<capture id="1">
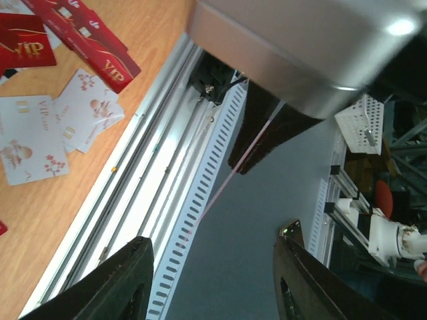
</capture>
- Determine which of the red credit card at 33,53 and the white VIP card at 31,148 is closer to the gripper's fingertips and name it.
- the white VIP card
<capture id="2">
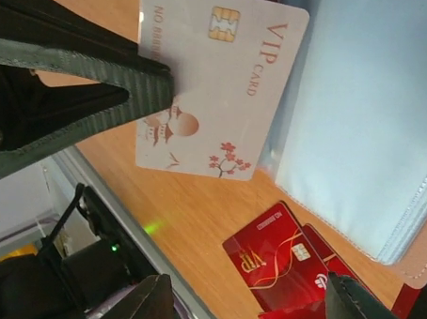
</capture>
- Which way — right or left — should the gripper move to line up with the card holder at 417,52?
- right
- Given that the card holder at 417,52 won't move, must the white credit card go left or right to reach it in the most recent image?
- right
